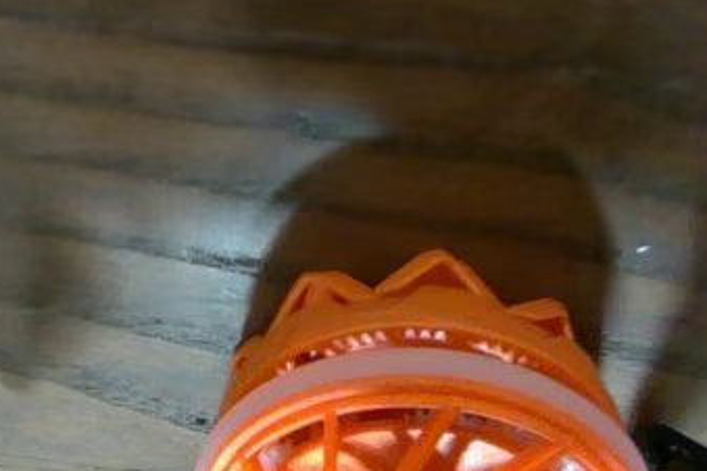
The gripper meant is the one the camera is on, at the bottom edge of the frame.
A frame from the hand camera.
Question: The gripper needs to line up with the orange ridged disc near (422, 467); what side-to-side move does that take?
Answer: 1.5 cm right

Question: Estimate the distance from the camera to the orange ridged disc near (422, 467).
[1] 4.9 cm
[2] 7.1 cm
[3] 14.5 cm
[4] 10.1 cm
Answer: [2]

